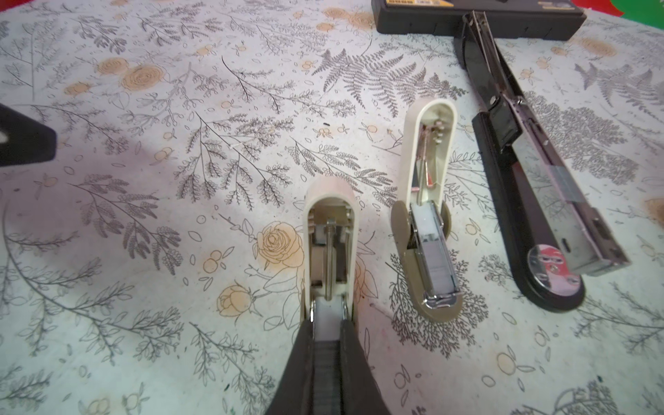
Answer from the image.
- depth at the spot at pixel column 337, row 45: 27.2 centimeters
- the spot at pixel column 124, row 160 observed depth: 18.0 centimeters
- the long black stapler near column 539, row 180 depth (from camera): 14.9 centimeters
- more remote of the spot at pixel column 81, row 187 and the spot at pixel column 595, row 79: The spot at pixel column 595, row 79
